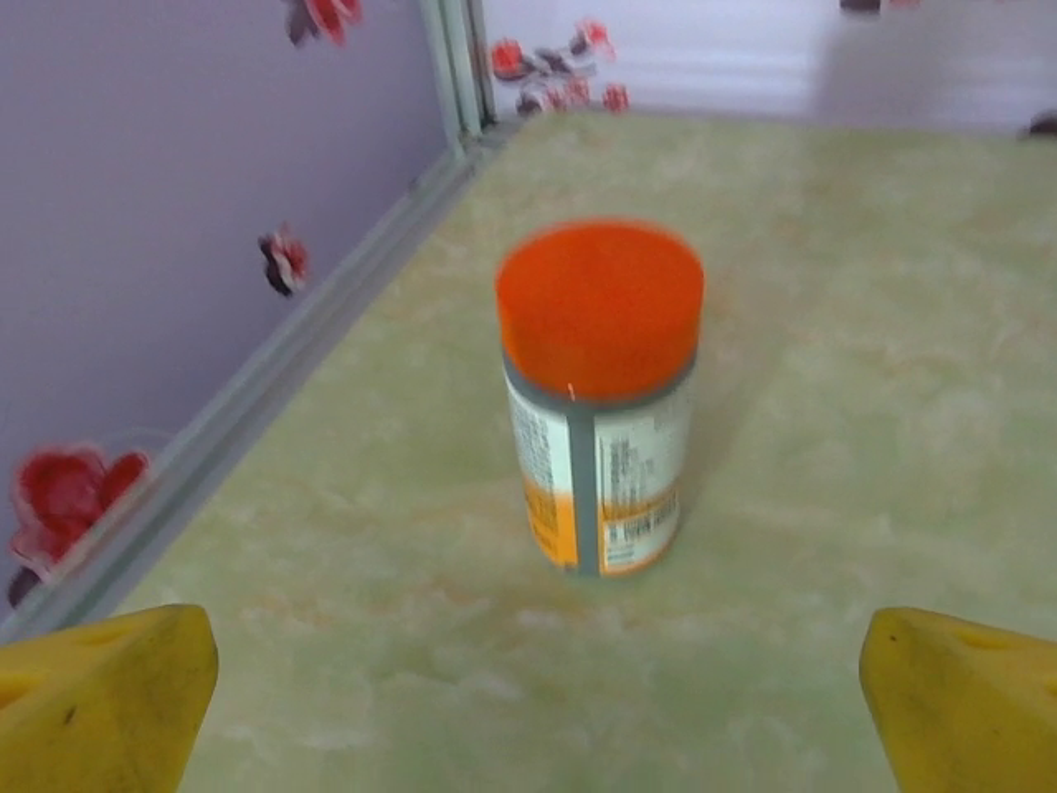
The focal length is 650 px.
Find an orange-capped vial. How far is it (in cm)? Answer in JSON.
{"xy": [600, 298], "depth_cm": 15.2}
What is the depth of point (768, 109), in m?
0.463
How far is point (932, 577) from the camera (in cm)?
20.8
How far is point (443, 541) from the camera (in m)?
0.237
